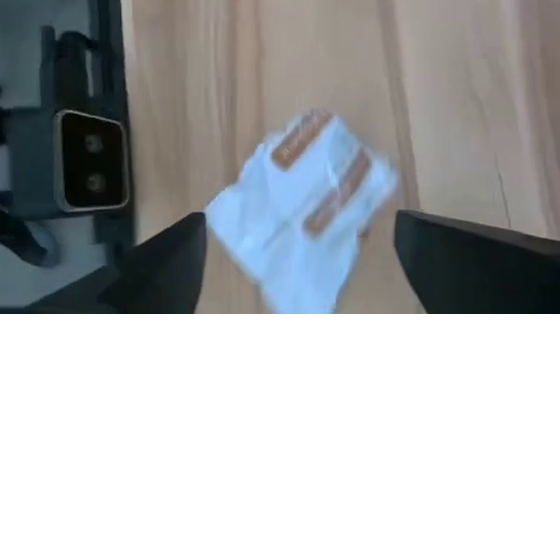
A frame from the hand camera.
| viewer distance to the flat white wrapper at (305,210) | 0.159 metres |
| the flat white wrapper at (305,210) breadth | 0.082 metres |
